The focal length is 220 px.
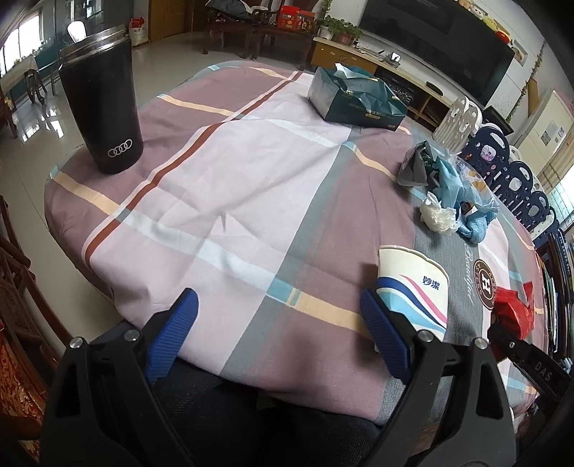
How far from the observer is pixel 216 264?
6.18 inches

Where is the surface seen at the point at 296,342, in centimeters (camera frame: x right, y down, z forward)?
(1.3, 7.8, 14.0)

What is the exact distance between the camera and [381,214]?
0.223 meters

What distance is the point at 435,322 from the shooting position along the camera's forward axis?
0.413 ft

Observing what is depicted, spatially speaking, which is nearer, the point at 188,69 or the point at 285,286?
the point at 285,286

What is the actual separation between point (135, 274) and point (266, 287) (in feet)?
0.328

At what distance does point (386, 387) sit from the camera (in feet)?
0.420

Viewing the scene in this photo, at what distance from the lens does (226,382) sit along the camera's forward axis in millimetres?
120

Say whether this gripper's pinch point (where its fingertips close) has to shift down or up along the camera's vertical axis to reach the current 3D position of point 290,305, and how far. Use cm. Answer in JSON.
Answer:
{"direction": "down", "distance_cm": 2.0}

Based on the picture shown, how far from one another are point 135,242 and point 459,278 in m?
0.349

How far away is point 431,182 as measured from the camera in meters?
0.285

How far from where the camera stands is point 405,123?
396 mm

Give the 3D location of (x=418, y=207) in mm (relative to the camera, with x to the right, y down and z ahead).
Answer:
(185, -31, 247)

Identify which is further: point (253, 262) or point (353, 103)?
point (353, 103)

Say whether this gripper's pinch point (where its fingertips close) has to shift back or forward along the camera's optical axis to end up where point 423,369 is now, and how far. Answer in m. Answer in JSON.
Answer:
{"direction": "back", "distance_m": 0.081}

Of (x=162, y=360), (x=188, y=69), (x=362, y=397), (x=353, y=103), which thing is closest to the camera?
(x=162, y=360)

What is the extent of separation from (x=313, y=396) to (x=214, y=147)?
9.99 inches

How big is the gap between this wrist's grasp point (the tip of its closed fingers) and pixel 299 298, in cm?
3.7

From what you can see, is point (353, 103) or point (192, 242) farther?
point (353, 103)

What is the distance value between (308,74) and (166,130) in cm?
35.9

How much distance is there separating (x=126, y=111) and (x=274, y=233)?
0.189 meters

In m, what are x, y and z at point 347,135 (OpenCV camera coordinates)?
(0.103, -0.139, 0.291)

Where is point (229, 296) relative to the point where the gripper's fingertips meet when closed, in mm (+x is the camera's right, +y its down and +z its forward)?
(-34, 12, 19)

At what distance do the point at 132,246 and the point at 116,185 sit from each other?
82 mm

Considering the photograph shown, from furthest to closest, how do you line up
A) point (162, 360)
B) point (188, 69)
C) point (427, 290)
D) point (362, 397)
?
point (188, 69) > point (427, 290) > point (362, 397) > point (162, 360)

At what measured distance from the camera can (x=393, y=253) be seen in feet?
0.536

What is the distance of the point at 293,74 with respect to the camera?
39.9 cm
